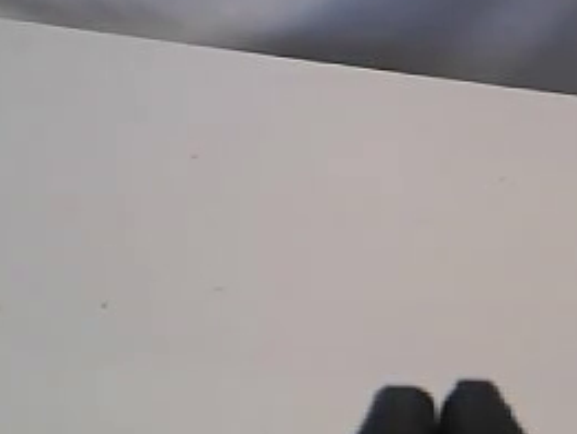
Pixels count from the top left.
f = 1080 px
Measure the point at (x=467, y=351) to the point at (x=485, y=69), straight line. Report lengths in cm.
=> Somewhere around 43.8 centimetres.
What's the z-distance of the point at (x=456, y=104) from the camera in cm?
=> About 65.2 centimetres.
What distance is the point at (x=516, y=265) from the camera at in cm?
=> 50.2 centimetres, roughly.
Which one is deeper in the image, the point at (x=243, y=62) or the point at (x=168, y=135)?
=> Farther: the point at (x=243, y=62)
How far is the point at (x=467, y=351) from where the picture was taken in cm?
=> It's roughly 44.5 centimetres from the lens.
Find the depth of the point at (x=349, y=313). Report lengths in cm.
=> I'd say 46.3 centimetres.
